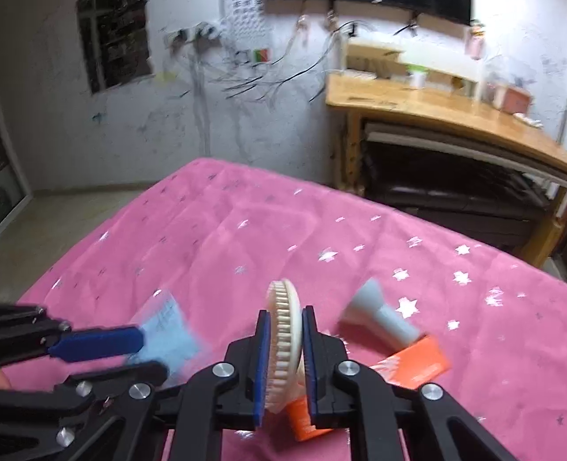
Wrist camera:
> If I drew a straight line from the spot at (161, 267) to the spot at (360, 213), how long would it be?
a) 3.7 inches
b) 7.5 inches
b
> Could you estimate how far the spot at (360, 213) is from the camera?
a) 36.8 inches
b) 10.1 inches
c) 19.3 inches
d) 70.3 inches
b
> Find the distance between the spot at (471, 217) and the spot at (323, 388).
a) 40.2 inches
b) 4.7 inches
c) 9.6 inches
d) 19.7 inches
a
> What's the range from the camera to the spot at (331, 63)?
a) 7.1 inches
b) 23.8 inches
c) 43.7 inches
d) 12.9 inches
c
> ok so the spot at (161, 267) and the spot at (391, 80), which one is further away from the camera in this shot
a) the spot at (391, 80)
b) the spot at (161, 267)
a
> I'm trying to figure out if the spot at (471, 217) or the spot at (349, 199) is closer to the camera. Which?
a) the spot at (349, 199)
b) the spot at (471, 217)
a
